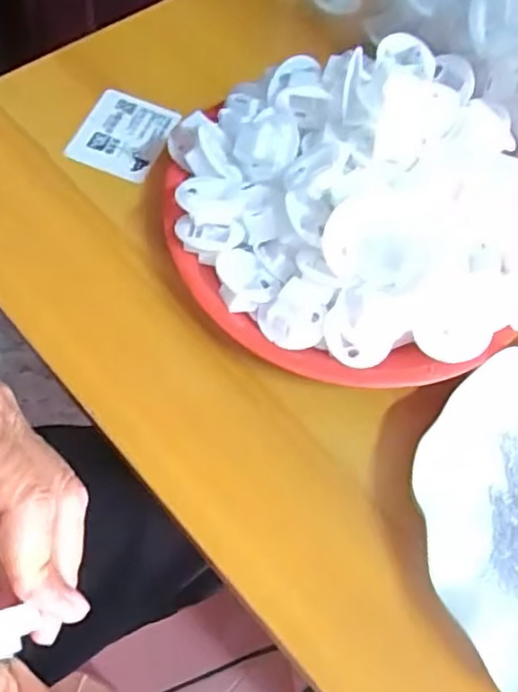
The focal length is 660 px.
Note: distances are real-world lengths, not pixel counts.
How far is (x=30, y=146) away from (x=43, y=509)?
0.819 ft

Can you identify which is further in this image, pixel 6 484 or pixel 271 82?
pixel 271 82

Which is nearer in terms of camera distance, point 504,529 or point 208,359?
point 504,529

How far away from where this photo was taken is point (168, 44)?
448mm

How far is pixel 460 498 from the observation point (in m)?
0.29

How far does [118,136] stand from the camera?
1.290ft

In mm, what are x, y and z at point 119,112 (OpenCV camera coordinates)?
(-83, -138, 402)

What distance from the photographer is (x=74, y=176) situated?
0.38m

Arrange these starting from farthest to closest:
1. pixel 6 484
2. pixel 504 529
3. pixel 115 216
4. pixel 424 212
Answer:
pixel 115 216
pixel 424 212
pixel 504 529
pixel 6 484

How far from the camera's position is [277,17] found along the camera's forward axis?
466mm

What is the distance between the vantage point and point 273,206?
0.33 metres

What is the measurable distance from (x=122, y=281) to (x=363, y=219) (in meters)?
0.13

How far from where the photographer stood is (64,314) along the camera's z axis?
0.33 m

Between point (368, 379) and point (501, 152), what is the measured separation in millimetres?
142

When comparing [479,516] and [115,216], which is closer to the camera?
[479,516]

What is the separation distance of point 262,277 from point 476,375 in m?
0.11

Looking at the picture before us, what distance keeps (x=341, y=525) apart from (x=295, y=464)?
0.04m

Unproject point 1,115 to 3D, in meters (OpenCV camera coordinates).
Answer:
(-0.151, -0.134, 0.391)

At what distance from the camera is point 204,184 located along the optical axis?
330 millimetres

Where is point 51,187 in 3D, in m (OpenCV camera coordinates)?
(-0.117, -0.089, 0.374)

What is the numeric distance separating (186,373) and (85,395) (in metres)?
0.05

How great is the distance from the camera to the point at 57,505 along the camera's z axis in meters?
0.22

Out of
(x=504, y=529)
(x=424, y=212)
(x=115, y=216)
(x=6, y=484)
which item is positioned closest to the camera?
(x=6, y=484)
